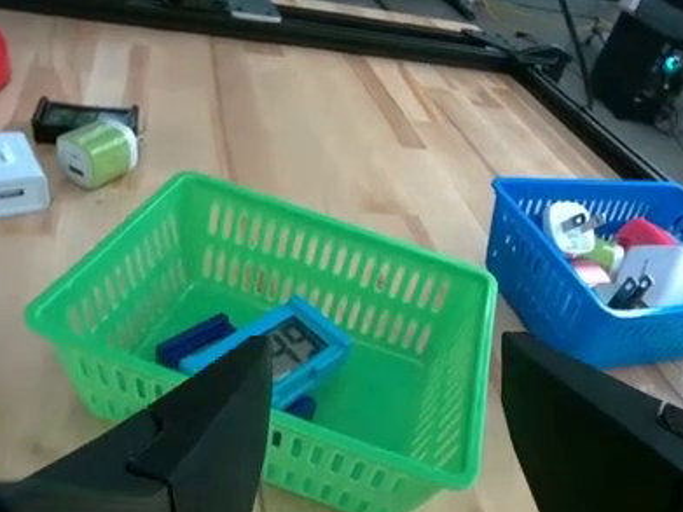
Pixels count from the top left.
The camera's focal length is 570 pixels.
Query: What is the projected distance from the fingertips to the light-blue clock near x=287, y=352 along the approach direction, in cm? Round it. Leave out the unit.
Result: 11
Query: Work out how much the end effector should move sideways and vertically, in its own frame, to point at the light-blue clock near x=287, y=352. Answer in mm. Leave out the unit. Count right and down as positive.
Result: (-34, 58)
